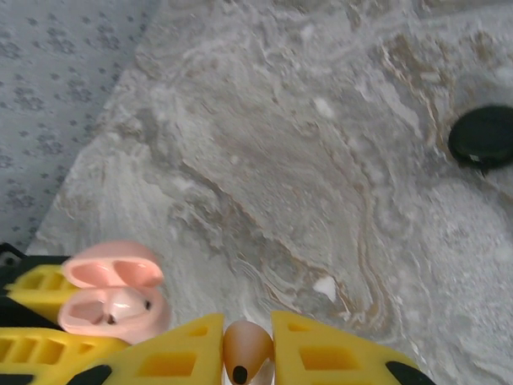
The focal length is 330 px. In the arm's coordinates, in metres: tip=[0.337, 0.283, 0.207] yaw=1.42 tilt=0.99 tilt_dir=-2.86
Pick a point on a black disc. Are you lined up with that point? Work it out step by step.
Black disc: pixel (484, 134)
Where the gripper would land if lowered straight down: (247, 327)
Offset right in the picture ~ 0.094 m
Offset up in the picture ~ 0.132 m
Picture right, in the arm's axes = (cos(yaw), sin(yaw)) = (cos(1.42), sin(1.42)) = (0.150, 0.989)
Picture up, in the arm's axes = (-sin(yaw), cos(yaw)) = (-0.989, 0.150)
Move = offset right * picture right + offset up * picture up = 0.094 * (0.150, 0.989) + 0.132 * (-0.989, 0.150) = (-0.116, 0.113) m
Target = tip + move = (0.337, 0.283) + (-0.116, 0.113) = (0.221, 0.396) m
Length of the move = sqrt((-0.116)**2 + 0.113**2) = 0.162 m
Lined up (within 0.02 m)? 0.162 >= 0.02, so no
